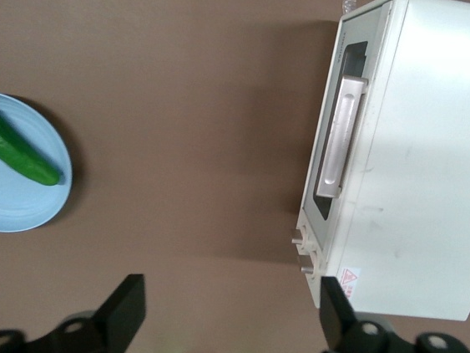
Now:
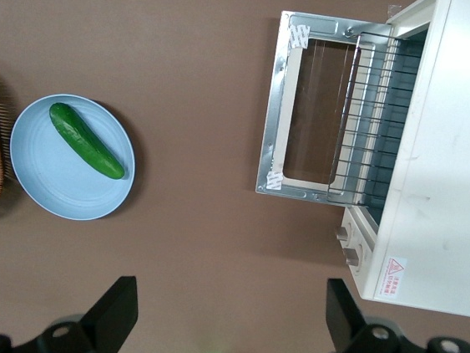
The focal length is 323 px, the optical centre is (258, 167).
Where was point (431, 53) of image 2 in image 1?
[386, 63]
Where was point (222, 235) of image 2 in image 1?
[174, 239]
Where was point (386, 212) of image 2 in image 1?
[341, 222]
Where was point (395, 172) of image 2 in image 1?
[349, 184]
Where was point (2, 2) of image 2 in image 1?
out of view
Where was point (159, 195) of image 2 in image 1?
[101, 200]
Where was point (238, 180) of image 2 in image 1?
[189, 181]
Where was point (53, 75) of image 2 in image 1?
out of view
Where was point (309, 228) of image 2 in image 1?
[264, 228]
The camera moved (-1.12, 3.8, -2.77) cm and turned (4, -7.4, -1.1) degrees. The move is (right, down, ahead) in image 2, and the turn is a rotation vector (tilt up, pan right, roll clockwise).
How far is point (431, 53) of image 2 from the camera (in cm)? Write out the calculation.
Same point in image 1: (386, 63)
Lens distortion: small
Without the rotation = (386, 63) rotated by (-4, 7.4, 1.1) degrees = (436, 85)
Parallax in y = 85 - 53 = 32 px
Pixels from centre = 85 - 167 = -82 px
Depth = (focal length * move down - pixels from centre * move ahead) / parallax = (323 * 3.8 - (-82) * (-2.77)) / 32 = (1227.4 - 227.14) / 32 = 1000.26 / 32 = 31.3 cm
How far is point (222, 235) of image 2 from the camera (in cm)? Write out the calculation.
Same point in image 1: (174, 239)
Lens distortion: small
Without the rotation = (174, 239) rotated by (-4, 7.4, 1.1) degrees = (215, 260)
Parallax in y = 260 - 235 = 25 px
Pixels from centre = 260 - 167 = 93 px
Depth = (focal length * move down - pixels from centre * move ahead) / parallax = (323 * 3.8 - 93 * (-2.77)) / 25 = (1227.4 - (-257.61)) / 25 = 1485.01 / 25 = 59.4 cm
